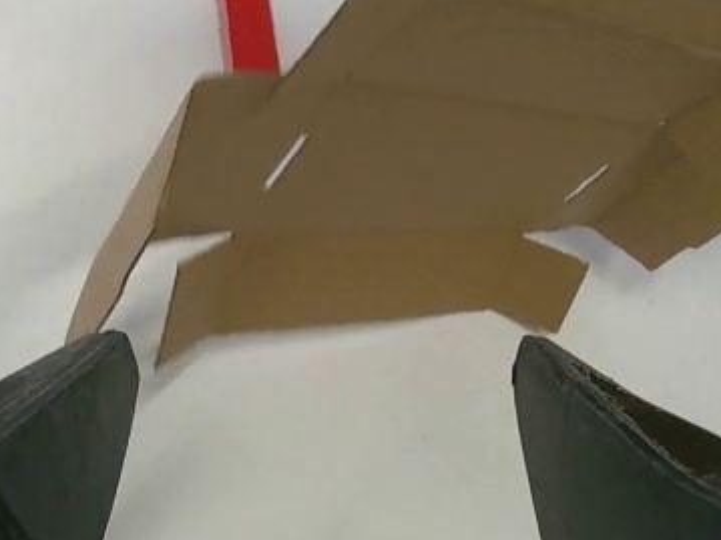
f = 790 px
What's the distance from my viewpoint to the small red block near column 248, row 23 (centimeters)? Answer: 43.6
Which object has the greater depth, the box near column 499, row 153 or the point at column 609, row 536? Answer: box near column 499, row 153
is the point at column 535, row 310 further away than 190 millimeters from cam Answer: Yes.
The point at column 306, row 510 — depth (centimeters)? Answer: 33.4
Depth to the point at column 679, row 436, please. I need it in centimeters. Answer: 9.4
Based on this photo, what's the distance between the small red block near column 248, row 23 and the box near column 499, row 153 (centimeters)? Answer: 19.0
